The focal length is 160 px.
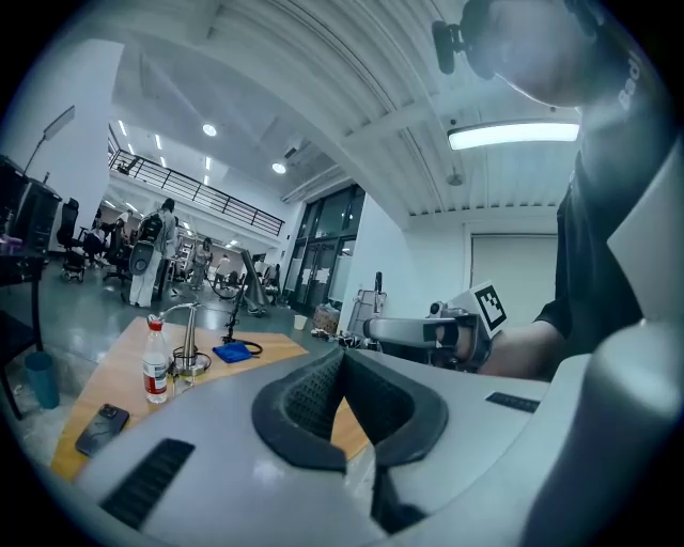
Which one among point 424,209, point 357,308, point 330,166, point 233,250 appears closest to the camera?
point 424,209

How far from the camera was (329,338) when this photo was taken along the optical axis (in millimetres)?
2889

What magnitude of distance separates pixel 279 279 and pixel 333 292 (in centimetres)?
258.3

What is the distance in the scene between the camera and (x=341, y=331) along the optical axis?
10.402ft

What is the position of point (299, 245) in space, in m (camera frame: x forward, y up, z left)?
(5.707, 0.961, 1.564)

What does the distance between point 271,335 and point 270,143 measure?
5.08m

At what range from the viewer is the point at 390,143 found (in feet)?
4.99

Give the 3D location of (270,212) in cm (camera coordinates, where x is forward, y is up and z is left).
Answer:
(564.9, 227.1, 273.8)

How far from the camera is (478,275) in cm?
209.3

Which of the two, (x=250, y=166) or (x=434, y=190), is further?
(x=250, y=166)

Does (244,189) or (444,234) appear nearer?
(444,234)

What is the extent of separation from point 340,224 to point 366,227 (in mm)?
1257

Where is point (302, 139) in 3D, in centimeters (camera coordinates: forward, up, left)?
(350.1, 350.0, 105.3)

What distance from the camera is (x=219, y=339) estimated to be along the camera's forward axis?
73.6 centimetres

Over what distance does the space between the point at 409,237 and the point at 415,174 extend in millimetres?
1227

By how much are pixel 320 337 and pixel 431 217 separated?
3078 millimetres

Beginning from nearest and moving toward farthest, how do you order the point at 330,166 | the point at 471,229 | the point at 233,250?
1. the point at 471,229
2. the point at 330,166
3. the point at 233,250

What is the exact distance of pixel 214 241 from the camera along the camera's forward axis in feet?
15.14

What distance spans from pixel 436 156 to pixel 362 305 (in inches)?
104.37

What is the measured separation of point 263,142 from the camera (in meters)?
3.60

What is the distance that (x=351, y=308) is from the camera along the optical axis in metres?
3.26

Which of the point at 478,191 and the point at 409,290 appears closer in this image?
the point at 478,191

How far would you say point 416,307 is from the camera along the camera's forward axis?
250.7 centimetres
